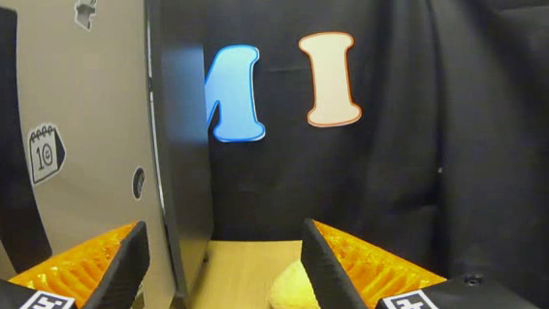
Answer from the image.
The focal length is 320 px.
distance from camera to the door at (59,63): 19 cm
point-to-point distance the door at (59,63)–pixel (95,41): 6 cm
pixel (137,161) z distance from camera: 35 cm
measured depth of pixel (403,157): 86 cm
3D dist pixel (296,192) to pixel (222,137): 29 cm
